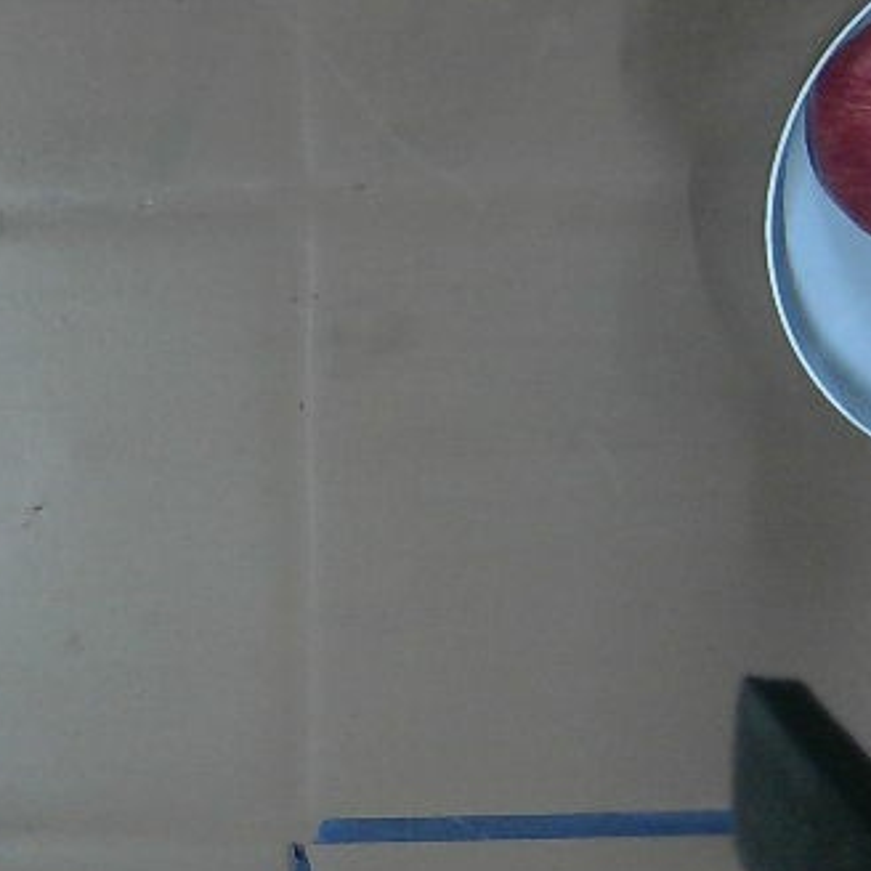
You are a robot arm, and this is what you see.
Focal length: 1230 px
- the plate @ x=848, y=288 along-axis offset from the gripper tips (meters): 0.255
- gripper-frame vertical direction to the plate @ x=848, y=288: up
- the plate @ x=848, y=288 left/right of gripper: right
